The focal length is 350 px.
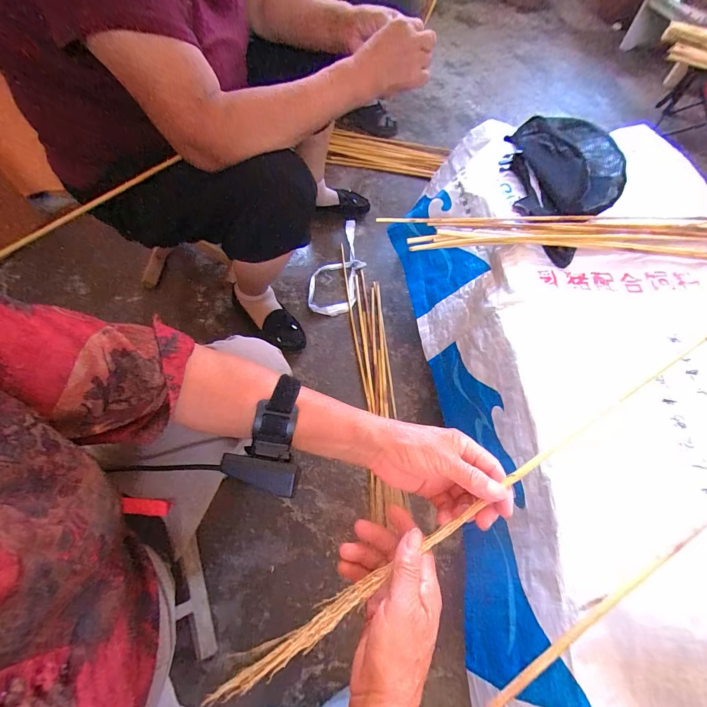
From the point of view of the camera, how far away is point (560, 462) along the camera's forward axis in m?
0.417

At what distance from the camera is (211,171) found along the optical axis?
49.3 centimetres

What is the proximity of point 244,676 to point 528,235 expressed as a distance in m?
0.673

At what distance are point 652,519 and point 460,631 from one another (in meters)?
0.369

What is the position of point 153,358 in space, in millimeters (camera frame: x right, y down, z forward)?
(-161, 4, 278)

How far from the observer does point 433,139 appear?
125.1cm

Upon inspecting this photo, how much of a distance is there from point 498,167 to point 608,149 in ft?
0.614

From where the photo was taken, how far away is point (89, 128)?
1.768ft

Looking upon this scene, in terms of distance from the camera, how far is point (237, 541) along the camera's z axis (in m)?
0.628

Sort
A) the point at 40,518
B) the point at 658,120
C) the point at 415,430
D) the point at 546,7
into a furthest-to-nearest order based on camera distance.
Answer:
1. the point at 546,7
2. the point at 658,120
3. the point at 415,430
4. the point at 40,518

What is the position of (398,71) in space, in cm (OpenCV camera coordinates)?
(6.3, -39.6, 48.5)

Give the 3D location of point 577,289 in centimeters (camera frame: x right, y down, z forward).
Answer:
(36.2, -10.4, 55.9)

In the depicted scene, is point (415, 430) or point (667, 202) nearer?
point (415, 430)

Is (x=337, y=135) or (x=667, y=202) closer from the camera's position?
(x=667, y=202)

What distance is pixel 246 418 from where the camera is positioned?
304mm

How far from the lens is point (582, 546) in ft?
1.280

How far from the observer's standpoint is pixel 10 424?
0.191 meters

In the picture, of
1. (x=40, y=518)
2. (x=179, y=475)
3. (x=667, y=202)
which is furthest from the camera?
(x=667, y=202)

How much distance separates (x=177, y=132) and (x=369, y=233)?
0.656m

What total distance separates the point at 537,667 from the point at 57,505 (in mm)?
437

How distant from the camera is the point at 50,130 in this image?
1.802ft

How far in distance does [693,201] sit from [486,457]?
1.145 meters

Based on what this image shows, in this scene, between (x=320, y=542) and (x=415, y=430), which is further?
(x=320, y=542)
